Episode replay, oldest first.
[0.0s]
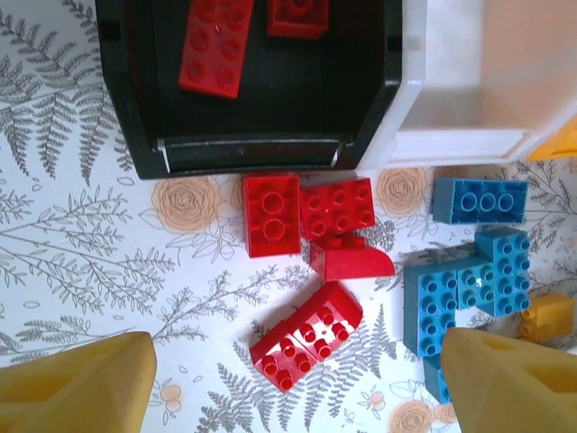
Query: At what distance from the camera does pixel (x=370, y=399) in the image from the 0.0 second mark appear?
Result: 10.8 inches.
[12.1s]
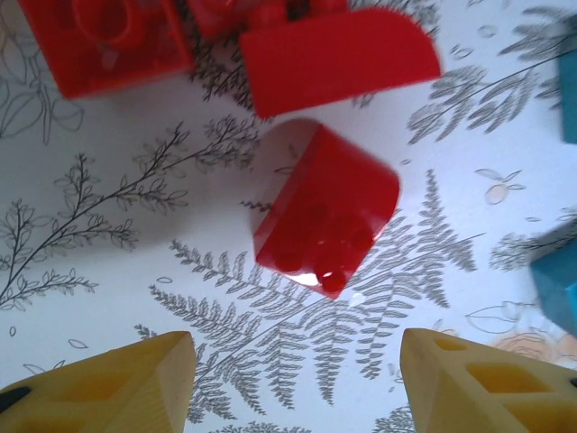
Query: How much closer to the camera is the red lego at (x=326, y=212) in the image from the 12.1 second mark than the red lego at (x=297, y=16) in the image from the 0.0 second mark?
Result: 3.5 inches.
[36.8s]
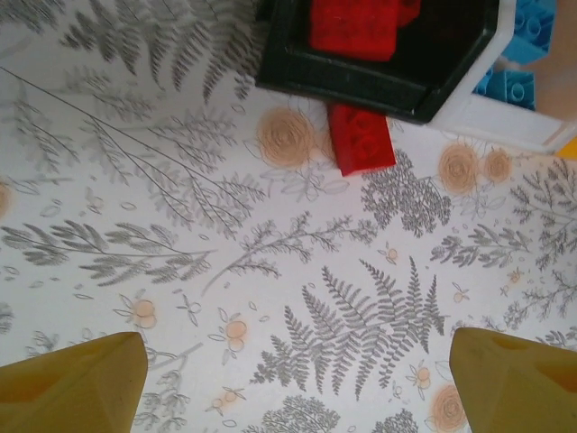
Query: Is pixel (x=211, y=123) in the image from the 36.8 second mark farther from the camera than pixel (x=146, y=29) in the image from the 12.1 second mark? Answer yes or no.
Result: Yes.
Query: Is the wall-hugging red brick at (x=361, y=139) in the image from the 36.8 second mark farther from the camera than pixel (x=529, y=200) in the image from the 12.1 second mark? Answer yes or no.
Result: Yes.
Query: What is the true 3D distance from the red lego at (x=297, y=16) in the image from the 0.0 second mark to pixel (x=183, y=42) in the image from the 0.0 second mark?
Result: 2.6 inches.
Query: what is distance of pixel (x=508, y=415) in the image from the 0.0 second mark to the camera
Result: 2.6 inches.
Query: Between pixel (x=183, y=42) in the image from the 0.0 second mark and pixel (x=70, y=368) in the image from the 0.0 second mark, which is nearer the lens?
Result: Pixel (x=70, y=368) in the image from the 0.0 second mark.
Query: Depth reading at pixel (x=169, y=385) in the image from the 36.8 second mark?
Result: 8.4 inches.
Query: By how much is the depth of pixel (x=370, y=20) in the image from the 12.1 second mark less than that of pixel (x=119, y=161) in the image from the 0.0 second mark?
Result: 4.8 inches.
